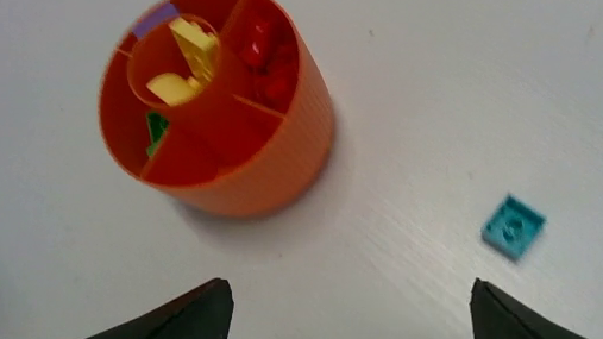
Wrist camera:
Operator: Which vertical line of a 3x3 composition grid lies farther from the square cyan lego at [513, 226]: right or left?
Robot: left
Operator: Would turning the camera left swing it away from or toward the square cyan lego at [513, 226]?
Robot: away from
